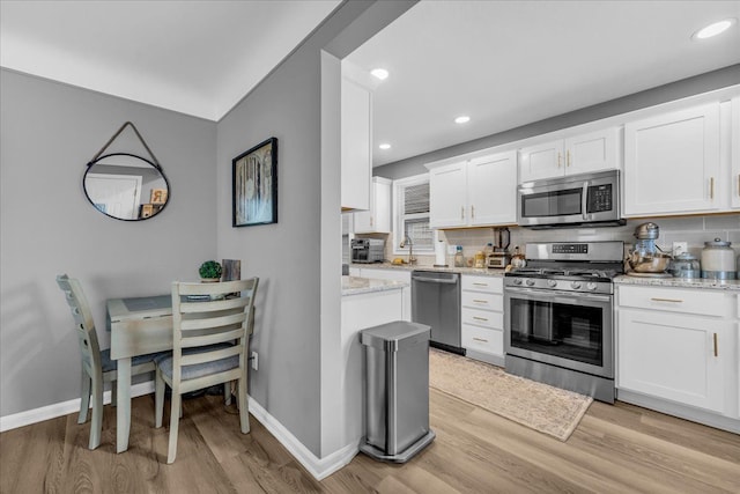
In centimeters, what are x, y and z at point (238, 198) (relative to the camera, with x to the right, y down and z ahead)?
(-101, -38, 257)

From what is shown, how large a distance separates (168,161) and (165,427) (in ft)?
6.59

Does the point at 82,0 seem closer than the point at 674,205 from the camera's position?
Yes

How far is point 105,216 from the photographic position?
2.50 metres

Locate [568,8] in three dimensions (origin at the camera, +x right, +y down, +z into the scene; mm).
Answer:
(1104, -1326, 1849)

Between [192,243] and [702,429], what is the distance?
3.97 m

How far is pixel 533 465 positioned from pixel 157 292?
2903mm

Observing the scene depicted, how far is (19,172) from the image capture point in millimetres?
2188

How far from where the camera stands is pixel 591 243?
3084 millimetres

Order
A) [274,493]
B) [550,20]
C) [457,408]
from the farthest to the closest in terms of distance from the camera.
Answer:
[457,408], [550,20], [274,493]

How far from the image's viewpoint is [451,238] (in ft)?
14.3

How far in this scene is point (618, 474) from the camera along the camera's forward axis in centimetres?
173

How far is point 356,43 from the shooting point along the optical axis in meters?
1.65

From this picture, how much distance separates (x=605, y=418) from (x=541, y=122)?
2740 millimetres

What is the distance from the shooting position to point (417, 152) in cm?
459

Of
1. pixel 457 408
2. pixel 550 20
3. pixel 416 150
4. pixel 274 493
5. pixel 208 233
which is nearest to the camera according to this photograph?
pixel 274 493

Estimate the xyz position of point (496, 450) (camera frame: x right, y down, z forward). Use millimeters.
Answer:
(736, 1183, 1931)

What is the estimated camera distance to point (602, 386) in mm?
2572

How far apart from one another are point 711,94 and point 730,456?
2.31 meters

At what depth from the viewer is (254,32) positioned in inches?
80.3

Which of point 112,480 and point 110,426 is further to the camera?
point 110,426

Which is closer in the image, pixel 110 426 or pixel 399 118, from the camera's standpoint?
pixel 110 426

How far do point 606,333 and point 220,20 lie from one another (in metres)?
3.41
